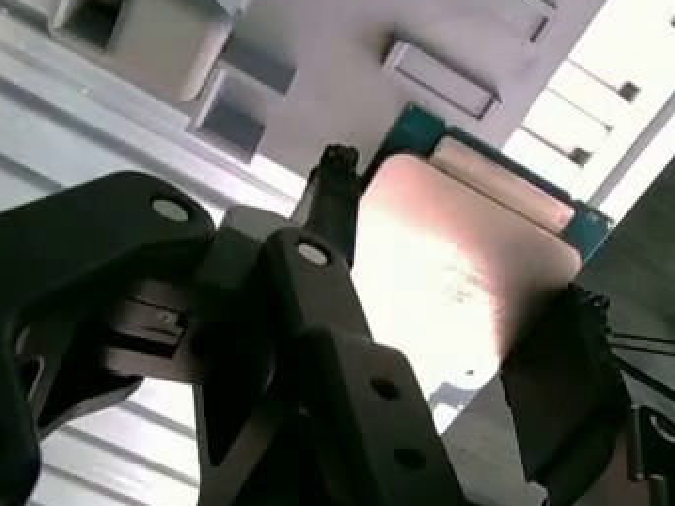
Determine whether the cpu @ x=452, y=271 is located at a distance greater than 3 inches from the camera. Reply YES or NO. YES
Determine whether the spot at x=169, y=319 is located at a distance greater than 6.3 inches from the camera. Reply YES or NO. NO
Determine whether the spot at x=147, y=495 is located at a distance greater than 53 inches from the camera. Reply YES or NO. NO
Determine whether the spot at x=511, y=358 is located at a distance greater than 8 inches from the camera. Reply YES or NO. NO
Determine whether the spot at x=533, y=115 is located at a distance greater than 30 inches from the camera. Reply YES or NO. NO
